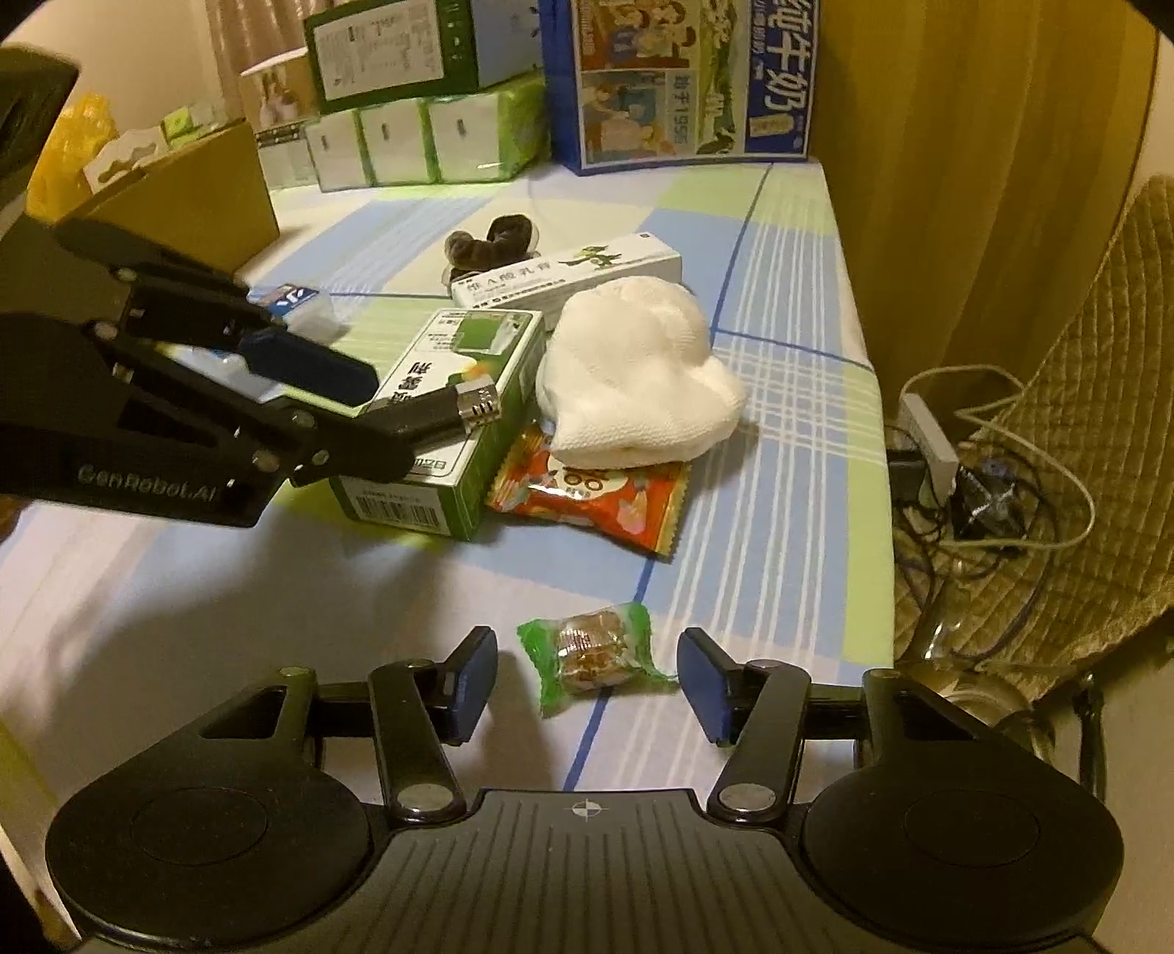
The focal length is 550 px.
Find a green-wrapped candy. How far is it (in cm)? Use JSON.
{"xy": [591, 654], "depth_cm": 15.7}
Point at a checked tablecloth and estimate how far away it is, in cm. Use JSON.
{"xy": [800, 470], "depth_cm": 22.0}
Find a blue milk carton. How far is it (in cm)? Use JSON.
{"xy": [683, 81], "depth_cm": 40.3}
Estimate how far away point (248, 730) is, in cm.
7.1
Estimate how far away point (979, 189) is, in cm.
47.3
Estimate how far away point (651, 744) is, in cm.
15.3
